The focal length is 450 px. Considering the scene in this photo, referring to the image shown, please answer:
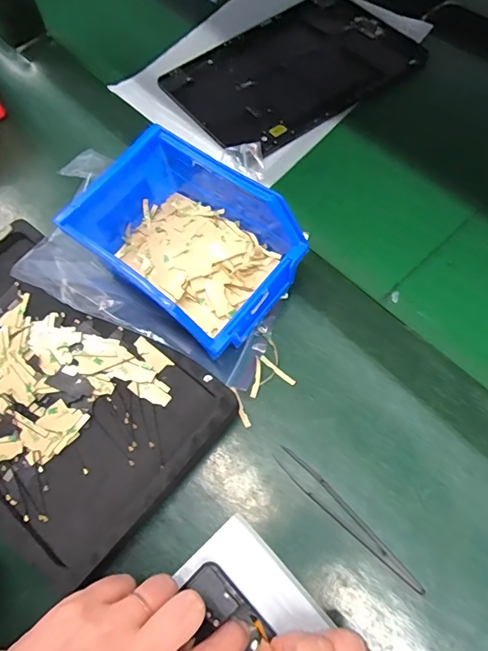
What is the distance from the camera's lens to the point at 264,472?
0.29 m

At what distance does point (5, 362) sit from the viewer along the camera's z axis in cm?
33.0

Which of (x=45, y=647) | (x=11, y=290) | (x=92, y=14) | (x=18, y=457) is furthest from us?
(x=92, y=14)

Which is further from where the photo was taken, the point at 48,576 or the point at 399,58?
the point at 399,58

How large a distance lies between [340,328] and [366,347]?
0.90 inches

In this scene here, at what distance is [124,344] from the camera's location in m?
0.33

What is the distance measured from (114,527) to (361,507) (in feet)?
0.50

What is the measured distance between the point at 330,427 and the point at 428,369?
3.15 inches

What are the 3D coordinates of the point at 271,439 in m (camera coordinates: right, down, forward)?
(0.018, 0.078, 0.303)

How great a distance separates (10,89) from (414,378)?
541 mm

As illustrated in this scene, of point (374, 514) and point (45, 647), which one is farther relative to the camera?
point (374, 514)

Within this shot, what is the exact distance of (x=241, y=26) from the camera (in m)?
0.52

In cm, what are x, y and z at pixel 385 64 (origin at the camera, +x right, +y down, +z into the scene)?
(14.4, -26.5, 46.6)

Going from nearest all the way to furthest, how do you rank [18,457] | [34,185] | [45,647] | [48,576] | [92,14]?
[45,647], [48,576], [18,457], [34,185], [92,14]

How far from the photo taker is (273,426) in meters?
0.31

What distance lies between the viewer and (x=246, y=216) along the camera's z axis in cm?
34.8

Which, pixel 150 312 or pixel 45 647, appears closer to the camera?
pixel 45 647

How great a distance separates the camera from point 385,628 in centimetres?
25.5

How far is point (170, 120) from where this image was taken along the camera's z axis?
0.47m

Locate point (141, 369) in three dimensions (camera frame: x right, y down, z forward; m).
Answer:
(-0.072, 0.032, 0.318)

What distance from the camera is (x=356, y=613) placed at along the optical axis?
0.852 feet

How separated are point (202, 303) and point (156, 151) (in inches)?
4.66

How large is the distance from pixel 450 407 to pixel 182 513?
0.626 ft
